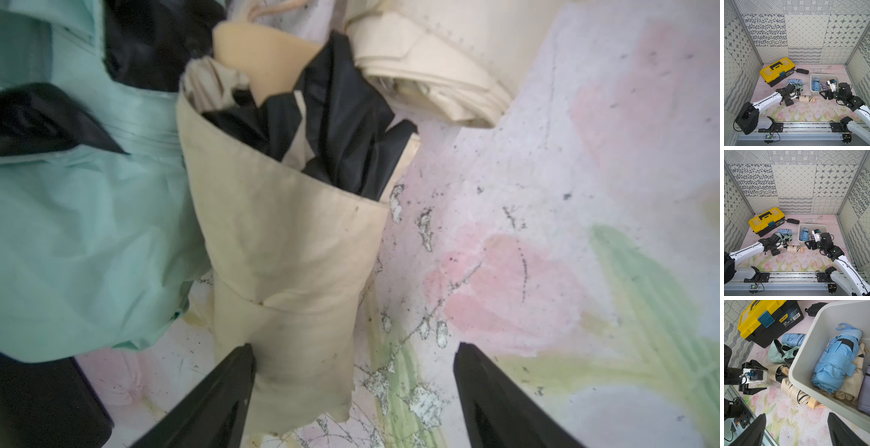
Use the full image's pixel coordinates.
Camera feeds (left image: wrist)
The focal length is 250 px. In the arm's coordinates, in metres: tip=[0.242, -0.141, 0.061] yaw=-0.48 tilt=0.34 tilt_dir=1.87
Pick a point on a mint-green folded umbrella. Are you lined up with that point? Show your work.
Mint-green folded umbrella: pixel (97, 232)
Going straight down, the gripper lands at: (376, 293)
Error right in the picture ≈ -0.088 m
Error up in the picture ≈ 0.046 m
Picture right, in the arm's axes = (cos(yaw), sin(yaw)) = (cos(-0.48), sin(-0.48)) = (0.887, -0.462)
Picture up, in the arm's axes = (-sin(yaw), cos(yaw)) = (0.462, 0.887)
Move = error right · picture right + error up · picture up = -0.088 · (0.887, -0.462) + 0.046 · (0.462, 0.887) = (-0.057, 0.081) m
New position = tip + move = (0.242, -0.141) + (-0.057, 0.081) = (0.185, -0.060) m
Distance to move = √((-0.057)² + 0.081²) = 0.099 m
Lined up (within 0.02 m)? 0.099 ≥ 0.02, so no
